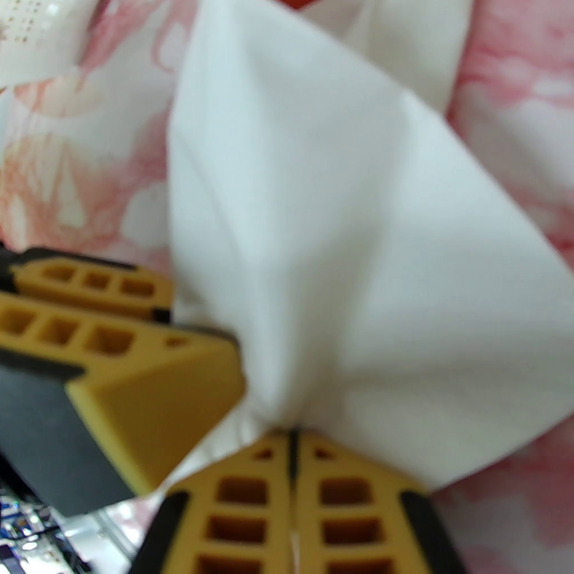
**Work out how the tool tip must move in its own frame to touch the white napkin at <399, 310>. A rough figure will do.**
Right by 2 cm / up by 5 cm / back by 0 cm

